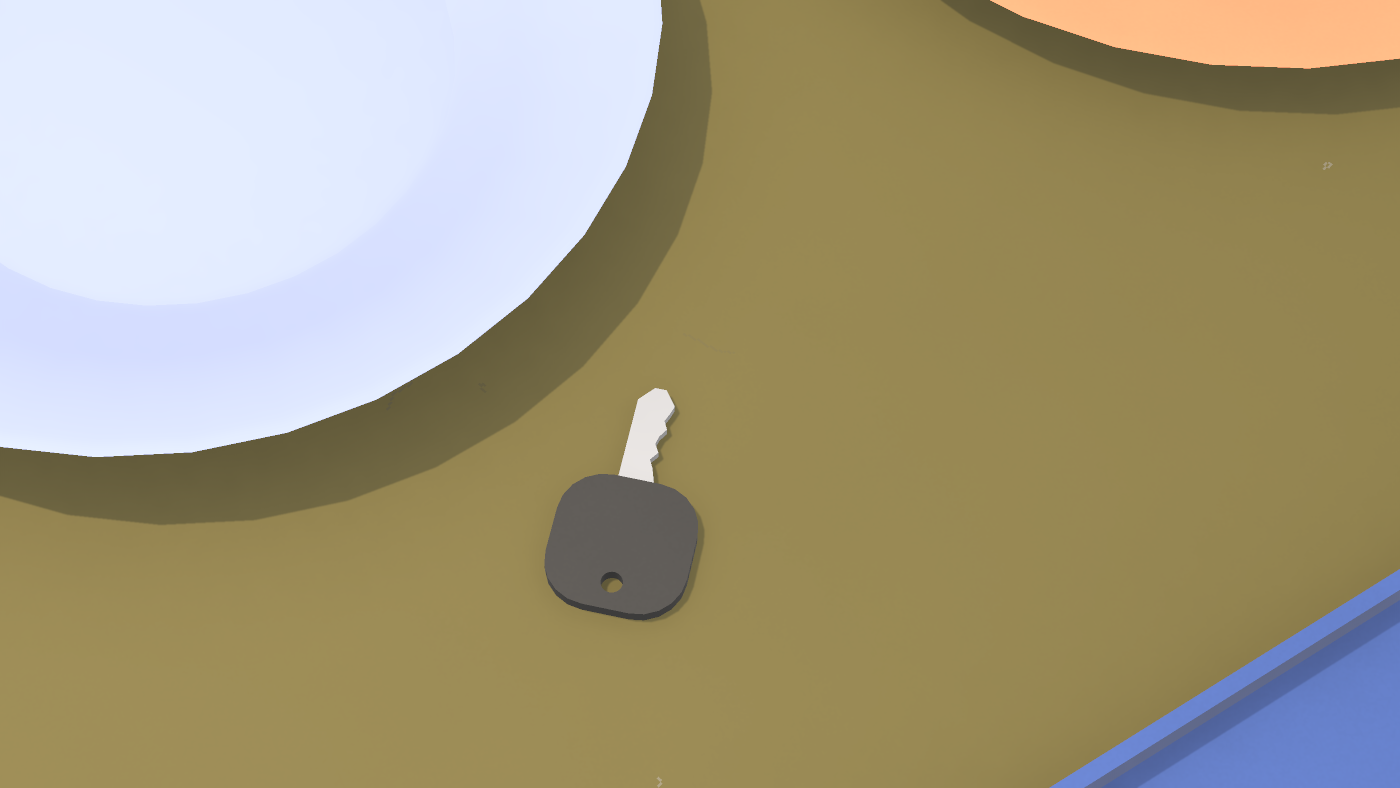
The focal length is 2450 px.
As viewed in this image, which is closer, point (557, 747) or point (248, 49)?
point (557, 747)

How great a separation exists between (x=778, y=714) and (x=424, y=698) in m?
0.062

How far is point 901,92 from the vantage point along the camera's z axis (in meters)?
0.487

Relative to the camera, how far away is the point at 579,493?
1.451 feet

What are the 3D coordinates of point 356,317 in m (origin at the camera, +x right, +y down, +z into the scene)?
(-0.063, -0.014, 0.447)

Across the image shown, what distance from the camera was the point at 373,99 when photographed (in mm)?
480

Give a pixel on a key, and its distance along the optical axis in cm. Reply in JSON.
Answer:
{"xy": [625, 530], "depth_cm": 43.9}

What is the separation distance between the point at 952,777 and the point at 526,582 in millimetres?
83

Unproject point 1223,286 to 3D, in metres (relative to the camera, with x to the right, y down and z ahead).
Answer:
(0.100, -0.021, 0.468)

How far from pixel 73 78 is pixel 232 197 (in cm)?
4.3

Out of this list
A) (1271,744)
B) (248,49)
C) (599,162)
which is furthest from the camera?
(248,49)

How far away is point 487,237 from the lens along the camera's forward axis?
0.452m

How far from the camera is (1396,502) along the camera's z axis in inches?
17.60

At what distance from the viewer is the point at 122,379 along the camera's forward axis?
1.441 feet

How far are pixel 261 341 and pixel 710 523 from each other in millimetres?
89

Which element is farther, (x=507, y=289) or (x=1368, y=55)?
(x=1368, y=55)

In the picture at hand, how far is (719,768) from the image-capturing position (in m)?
0.422

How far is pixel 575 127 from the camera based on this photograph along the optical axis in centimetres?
46.1
